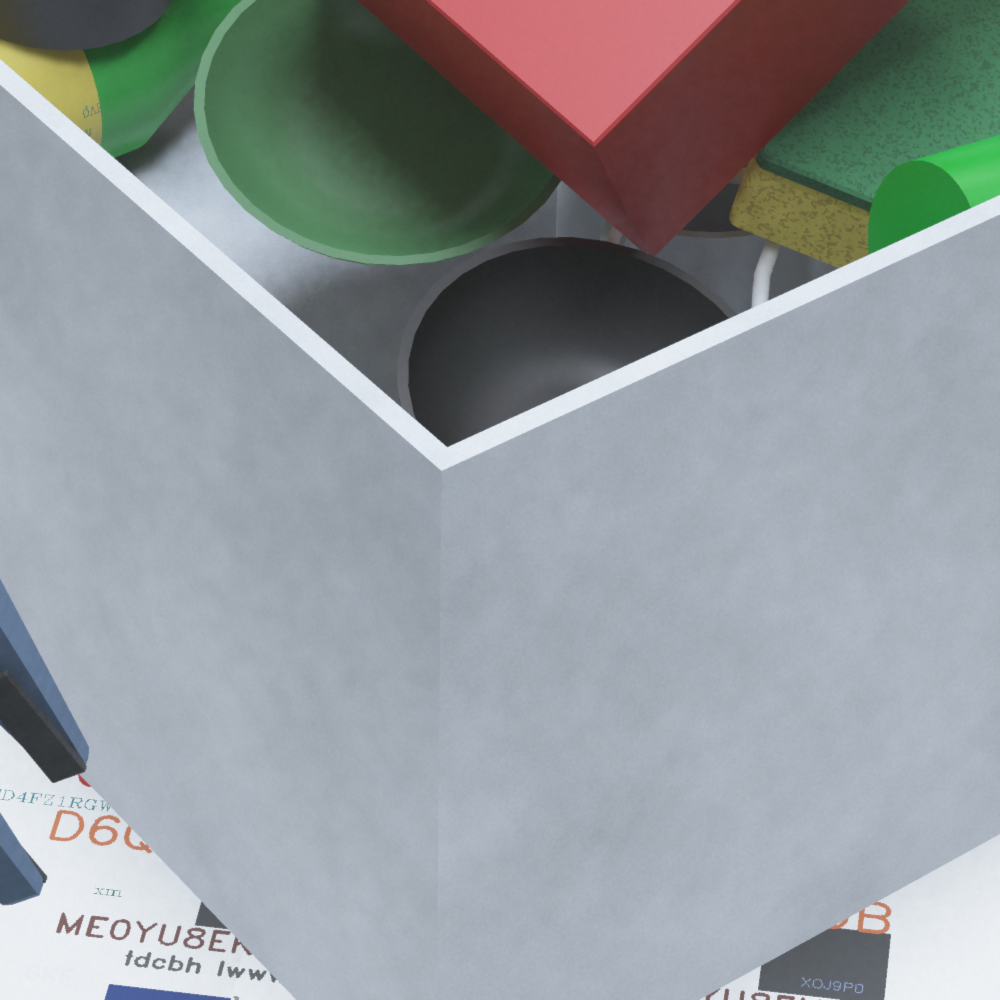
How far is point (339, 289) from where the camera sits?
4.397ft

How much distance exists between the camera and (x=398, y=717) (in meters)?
0.99

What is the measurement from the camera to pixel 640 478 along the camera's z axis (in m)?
0.98

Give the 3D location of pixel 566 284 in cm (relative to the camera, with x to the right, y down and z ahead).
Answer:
(1.9, -6.0, 119.0)

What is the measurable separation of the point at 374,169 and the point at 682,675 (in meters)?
0.27

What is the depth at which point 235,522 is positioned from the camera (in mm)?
1028

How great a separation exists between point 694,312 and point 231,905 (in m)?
0.21

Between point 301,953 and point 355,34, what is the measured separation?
306 millimetres

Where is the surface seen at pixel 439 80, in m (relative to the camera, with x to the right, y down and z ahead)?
(-0.018, -0.125, 1.263)

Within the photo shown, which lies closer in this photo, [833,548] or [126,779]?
[833,548]

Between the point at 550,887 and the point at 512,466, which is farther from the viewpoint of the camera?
the point at 550,887

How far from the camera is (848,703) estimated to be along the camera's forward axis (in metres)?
1.08

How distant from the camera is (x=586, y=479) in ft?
3.16

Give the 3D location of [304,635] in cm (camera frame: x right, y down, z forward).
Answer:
(-4.7, 3.2, 102.0)

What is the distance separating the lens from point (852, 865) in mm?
1123

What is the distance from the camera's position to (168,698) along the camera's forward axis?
1.10 meters

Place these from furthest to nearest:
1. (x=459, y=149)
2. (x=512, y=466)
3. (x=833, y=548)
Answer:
1. (x=459, y=149)
2. (x=833, y=548)
3. (x=512, y=466)

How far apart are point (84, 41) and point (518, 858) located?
0.41 meters

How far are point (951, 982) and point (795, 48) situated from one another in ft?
0.85

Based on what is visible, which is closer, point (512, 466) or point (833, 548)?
point (512, 466)

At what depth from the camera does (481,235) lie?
121.9cm

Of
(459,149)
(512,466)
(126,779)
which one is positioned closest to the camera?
(512,466)

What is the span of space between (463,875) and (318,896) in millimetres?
67
